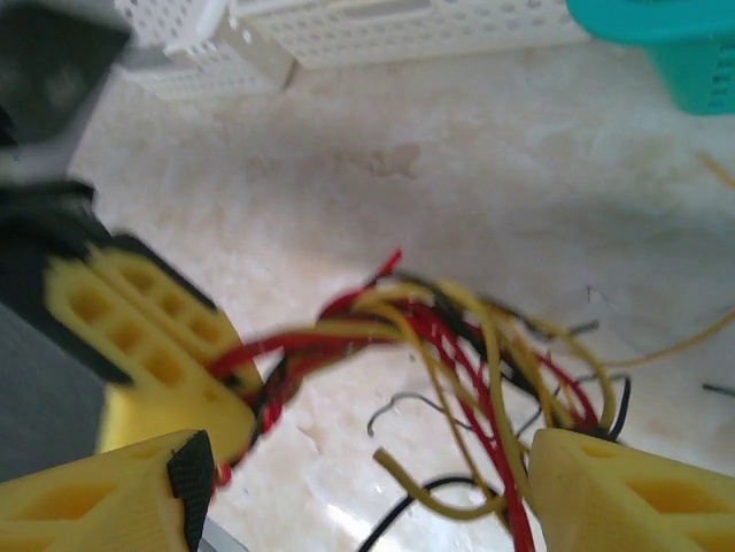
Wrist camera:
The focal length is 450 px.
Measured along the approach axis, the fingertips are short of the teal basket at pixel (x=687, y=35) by 8.7 centimeters.
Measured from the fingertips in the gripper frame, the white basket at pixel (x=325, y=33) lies 3.0 centimeters left, 9.2 centimeters up and 30.3 centimeters forward.
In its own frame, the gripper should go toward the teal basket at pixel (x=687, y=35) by 9.8 centimeters right and 8.1 centimeters up.
